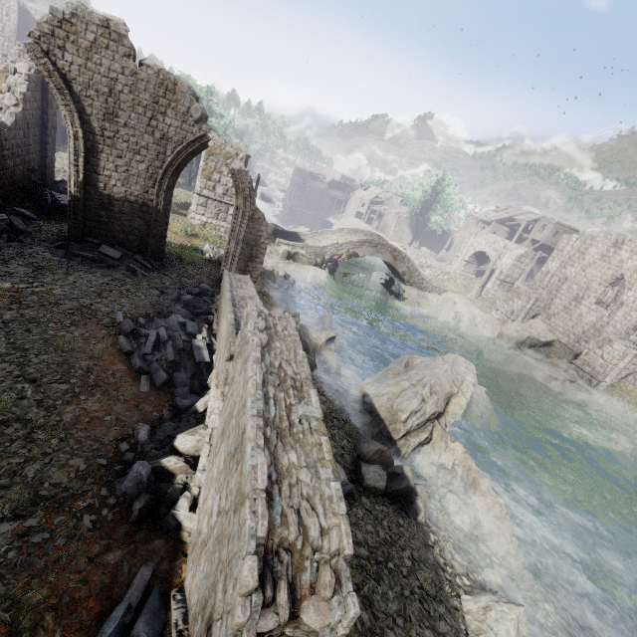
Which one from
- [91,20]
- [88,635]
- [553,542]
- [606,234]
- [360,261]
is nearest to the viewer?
[88,635]

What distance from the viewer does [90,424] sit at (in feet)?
18.9

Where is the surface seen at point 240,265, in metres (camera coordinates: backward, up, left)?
(-14.98, 2.50, 3.67)

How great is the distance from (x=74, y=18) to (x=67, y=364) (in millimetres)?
10508

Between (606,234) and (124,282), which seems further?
(606,234)

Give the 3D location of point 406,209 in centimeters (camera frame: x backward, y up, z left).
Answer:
(-6256, 2141, -1730)

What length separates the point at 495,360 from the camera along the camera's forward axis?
24.6m

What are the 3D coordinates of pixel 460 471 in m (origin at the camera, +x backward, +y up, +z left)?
(-10.52, -5.04, -4.68)

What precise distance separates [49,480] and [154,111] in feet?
38.6

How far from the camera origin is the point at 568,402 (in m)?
21.1

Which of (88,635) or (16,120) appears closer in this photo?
(88,635)

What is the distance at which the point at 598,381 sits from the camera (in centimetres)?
2297

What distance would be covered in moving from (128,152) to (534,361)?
91.8ft

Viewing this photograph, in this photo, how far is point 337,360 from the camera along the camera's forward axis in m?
14.6

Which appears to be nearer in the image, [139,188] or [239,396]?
[239,396]

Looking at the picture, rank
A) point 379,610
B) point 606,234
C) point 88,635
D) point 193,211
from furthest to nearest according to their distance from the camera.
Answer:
1. point 606,234
2. point 193,211
3. point 379,610
4. point 88,635

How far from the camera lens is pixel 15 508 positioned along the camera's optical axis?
4215 millimetres

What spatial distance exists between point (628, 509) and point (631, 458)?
471 centimetres

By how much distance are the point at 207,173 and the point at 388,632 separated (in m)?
24.0

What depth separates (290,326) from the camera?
18.0 feet

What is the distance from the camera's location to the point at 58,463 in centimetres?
493

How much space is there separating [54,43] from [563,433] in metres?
27.9

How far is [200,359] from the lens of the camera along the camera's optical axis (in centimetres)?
842
